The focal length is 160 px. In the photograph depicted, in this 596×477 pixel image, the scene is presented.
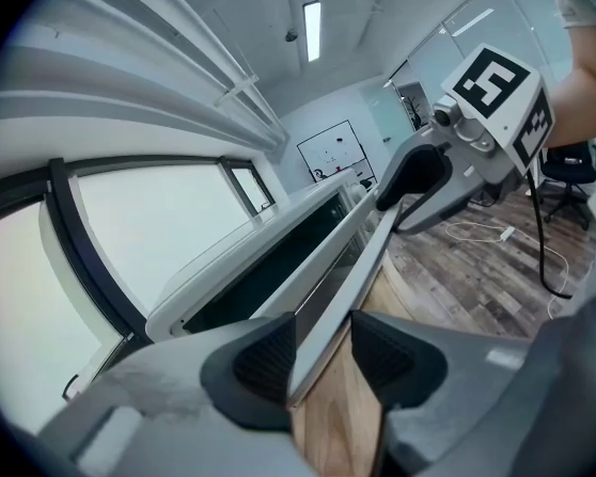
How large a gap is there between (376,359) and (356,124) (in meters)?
3.48

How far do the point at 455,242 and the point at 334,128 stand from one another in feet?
8.94

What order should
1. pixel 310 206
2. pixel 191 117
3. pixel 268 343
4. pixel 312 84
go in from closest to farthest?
pixel 268 343
pixel 310 206
pixel 191 117
pixel 312 84

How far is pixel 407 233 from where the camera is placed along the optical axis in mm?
139

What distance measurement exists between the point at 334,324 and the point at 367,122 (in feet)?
11.63

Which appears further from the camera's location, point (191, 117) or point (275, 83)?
point (275, 83)

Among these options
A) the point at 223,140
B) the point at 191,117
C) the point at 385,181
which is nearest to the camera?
the point at 385,181

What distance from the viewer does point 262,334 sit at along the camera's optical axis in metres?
0.07

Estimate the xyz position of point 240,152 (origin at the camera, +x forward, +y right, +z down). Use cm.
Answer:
(194.1, -78.1, -113.3)

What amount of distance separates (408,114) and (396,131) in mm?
485

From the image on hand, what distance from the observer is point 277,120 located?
197.3cm

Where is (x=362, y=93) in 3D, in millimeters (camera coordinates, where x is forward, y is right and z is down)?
(2280, 1180, -2832)

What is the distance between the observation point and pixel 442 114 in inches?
3.31

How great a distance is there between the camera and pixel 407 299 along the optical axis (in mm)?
277

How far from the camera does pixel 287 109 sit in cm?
258.0

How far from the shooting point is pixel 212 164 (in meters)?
1.65

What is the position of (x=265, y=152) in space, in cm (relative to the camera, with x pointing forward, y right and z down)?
(255.5, -58.8, -147.9)

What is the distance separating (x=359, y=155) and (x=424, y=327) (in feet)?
10.76

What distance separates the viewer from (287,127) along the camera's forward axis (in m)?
2.71

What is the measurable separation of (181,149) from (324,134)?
2.44 metres

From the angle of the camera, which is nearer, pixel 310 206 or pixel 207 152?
pixel 310 206

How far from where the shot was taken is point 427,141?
0.12 meters

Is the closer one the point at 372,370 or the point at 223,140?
the point at 372,370
